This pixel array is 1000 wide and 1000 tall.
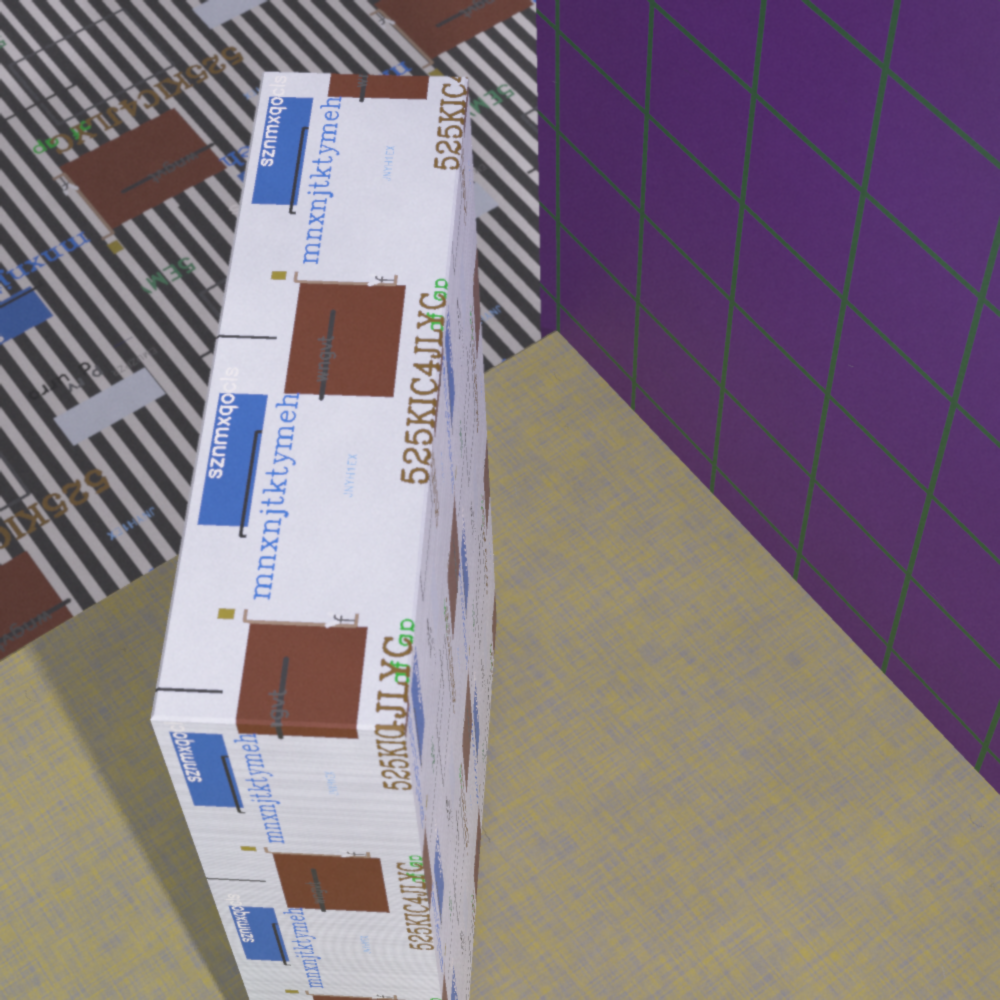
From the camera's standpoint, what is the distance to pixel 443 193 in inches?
21.36

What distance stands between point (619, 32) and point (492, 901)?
0.307 m

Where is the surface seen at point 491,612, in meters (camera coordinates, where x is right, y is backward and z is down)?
(-0.003, -0.773, 0.042)

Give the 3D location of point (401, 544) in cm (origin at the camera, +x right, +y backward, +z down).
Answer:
(-2.3, -48.3, 1.0)

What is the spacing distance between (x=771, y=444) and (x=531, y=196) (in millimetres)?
1337

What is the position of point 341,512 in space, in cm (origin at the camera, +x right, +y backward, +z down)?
(-3.7, -48.9, 0.3)

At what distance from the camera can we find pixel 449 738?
1.934 ft

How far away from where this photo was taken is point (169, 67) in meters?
2.189

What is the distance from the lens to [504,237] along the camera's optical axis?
2.049 meters

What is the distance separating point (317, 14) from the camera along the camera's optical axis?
87.69 inches

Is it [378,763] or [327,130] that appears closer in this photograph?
[378,763]

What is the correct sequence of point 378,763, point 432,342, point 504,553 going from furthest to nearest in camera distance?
point 504,553 → point 432,342 → point 378,763

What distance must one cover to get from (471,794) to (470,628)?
6.8cm

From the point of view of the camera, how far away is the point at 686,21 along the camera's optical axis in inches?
26.20

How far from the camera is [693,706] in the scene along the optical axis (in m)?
0.788

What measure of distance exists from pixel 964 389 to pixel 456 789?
19.7 centimetres

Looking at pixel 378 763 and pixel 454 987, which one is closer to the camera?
pixel 378 763

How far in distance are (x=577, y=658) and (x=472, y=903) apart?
11.7cm

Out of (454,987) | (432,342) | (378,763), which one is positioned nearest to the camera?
(378,763)

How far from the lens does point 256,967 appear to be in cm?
58.4

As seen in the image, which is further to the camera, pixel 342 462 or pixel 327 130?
pixel 327 130

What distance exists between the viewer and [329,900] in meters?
0.540

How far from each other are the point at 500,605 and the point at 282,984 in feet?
0.815
